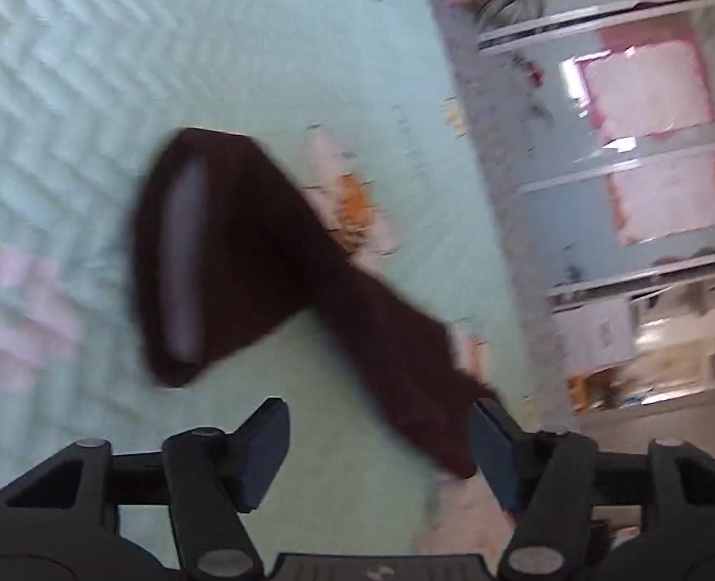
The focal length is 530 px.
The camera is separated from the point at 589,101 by 2.16m.
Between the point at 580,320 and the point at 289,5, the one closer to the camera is the point at 289,5.
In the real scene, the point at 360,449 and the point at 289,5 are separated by 0.31m, point to point.
